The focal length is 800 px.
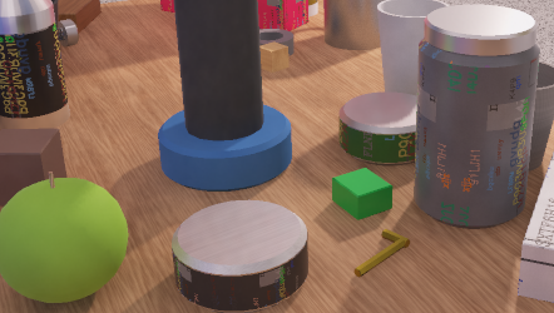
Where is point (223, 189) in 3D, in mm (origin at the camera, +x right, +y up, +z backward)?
(-40, -25, -629)

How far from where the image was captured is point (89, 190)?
502 millimetres

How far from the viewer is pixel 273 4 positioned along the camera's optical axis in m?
0.979

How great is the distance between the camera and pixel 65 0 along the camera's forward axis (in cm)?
104.7

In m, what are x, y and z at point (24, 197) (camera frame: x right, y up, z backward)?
(-0.148, -0.024, -0.495)

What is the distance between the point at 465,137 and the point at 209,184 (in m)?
0.205

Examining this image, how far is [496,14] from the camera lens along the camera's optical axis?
1.780 ft

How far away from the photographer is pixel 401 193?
2.029 feet

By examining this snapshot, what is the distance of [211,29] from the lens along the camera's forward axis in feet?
1.952

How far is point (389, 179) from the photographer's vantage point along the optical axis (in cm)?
63.9

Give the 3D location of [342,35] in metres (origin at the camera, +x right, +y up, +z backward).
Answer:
(0.076, 0.139, -0.920)

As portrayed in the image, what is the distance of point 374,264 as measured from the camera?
52.8cm

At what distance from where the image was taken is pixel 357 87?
82.0cm
